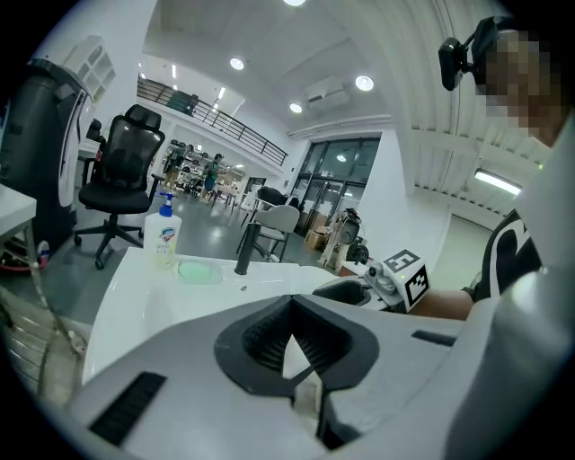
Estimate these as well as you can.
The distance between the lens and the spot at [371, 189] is 3.6 metres.
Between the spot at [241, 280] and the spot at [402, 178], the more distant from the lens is the spot at [402, 178].
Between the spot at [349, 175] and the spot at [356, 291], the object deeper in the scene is the spot at [349, 175].
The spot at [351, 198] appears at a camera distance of 4.4 metres.
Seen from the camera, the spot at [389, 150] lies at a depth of 3.3 metres.
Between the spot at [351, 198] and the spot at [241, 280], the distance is 4.8 metres.
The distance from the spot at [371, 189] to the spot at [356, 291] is 4.3 metres.
